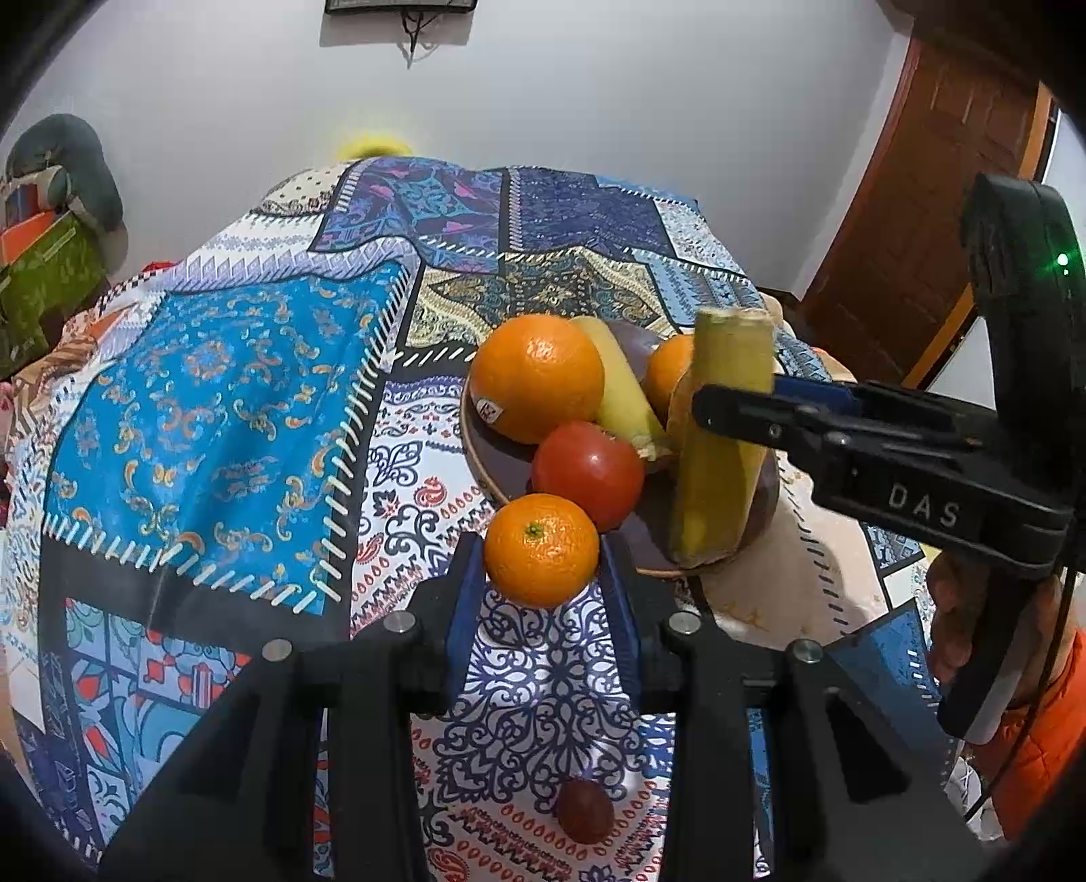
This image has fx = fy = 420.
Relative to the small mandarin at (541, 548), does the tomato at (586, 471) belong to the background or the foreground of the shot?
the background
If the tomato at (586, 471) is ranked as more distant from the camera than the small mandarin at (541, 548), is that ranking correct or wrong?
correct
